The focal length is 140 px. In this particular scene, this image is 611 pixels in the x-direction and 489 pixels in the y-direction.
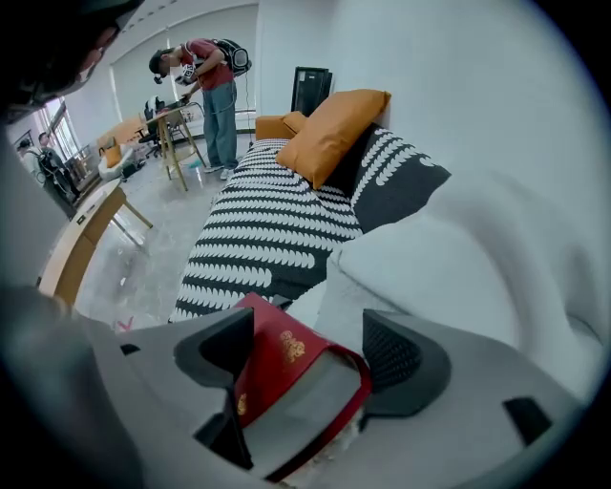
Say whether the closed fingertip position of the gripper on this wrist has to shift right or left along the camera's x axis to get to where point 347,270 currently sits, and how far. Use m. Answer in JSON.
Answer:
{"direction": "right", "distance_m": 0.053}

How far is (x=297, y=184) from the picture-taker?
0.590 m

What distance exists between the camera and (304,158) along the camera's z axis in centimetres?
51.1

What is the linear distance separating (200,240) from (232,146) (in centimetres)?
119.5

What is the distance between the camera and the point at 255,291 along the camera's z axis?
30.4cm

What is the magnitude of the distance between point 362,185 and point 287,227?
11.98 inches

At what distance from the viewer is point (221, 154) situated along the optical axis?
1109 millimetres

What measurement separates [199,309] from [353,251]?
1.126 feet

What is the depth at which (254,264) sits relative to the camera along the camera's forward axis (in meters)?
0.341

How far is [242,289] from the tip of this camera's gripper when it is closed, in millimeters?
245

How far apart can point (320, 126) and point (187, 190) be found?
1.345 m

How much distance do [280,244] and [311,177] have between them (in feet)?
0.966

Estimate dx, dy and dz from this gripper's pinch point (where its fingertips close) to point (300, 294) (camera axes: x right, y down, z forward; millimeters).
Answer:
(-8, 68, 206)

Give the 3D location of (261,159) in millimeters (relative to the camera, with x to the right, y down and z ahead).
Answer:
(-253, -455, 711)

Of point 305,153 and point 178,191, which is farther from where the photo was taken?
point 178,191

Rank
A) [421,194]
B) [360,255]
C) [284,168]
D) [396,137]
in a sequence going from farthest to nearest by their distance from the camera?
[284,168], [396,137], [421,194], [360,255]

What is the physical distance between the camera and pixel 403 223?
148mm

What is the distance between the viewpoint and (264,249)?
0.369 metres

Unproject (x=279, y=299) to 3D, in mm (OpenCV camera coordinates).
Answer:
(-60, 126, 295)

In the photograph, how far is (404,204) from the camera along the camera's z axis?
31.2 centimetres

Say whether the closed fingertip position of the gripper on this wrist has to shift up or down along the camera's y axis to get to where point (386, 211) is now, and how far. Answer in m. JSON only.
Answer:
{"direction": "up", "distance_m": 0.137}

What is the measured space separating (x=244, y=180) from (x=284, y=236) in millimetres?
382

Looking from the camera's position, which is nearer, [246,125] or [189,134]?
[189,134]

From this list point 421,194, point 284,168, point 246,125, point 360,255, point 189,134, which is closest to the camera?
point 360,255

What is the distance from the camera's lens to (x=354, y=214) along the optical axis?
0.534 m

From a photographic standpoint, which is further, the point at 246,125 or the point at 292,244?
the point at 246,125

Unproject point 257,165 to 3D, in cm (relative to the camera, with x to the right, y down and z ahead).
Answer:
(-25.4, -38.8, 66.4)
